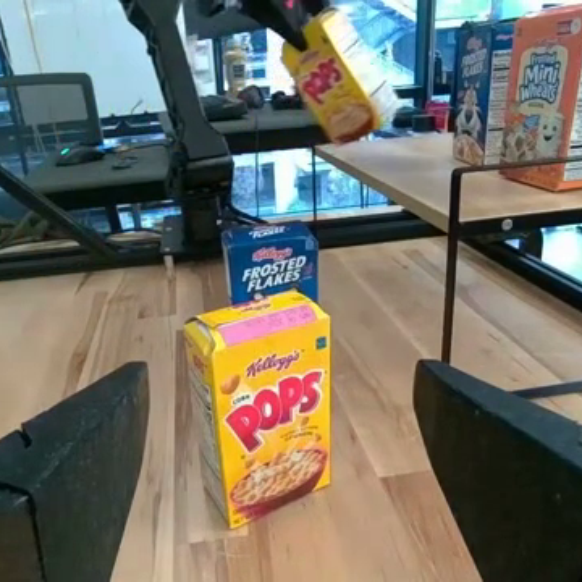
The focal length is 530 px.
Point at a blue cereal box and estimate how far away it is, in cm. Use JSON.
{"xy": [269, 249], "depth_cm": 42.3}
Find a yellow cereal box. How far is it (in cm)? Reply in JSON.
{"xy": [257, 341], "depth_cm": 27.1}
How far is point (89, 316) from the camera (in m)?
0.610
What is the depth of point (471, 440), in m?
0.084
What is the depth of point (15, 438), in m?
0.072
